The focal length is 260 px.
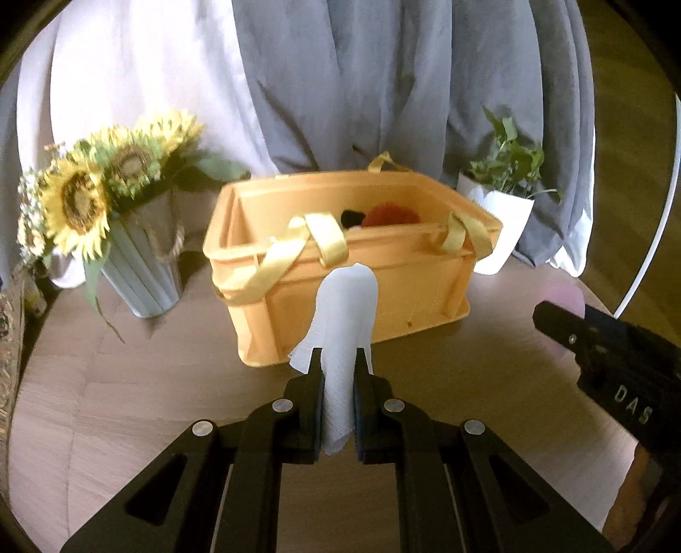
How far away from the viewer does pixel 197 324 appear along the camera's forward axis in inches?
12.00

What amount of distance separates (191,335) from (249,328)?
11.5 centimetres

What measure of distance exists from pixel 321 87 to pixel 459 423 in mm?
453

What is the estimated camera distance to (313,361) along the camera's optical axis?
10.6 cm

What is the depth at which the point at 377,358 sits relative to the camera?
27.3cm

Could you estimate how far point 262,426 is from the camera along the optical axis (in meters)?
0.065

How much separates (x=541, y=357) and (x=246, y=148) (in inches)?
20.88

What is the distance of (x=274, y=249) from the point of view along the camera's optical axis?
0.173m

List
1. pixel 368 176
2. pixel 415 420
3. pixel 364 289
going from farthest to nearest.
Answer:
pixel 368 176
pixel 364 289
pixel 415 420

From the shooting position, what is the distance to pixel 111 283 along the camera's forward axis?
9.71 inches

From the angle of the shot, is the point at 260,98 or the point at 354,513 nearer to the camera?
the point at 354,513

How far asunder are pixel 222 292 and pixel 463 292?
0.836ft

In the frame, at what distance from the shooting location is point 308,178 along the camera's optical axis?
12.65 inches

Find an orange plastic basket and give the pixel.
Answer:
(419, 287)

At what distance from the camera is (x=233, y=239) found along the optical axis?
0.755 ft

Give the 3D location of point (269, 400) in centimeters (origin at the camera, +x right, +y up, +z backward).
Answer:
(-6.6, -10.8, -23.2)

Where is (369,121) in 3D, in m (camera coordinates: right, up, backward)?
(0.053, 0.277, -0.365)

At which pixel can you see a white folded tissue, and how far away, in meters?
(346, 315), 0.125 meters

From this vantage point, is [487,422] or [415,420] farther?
[487,422]
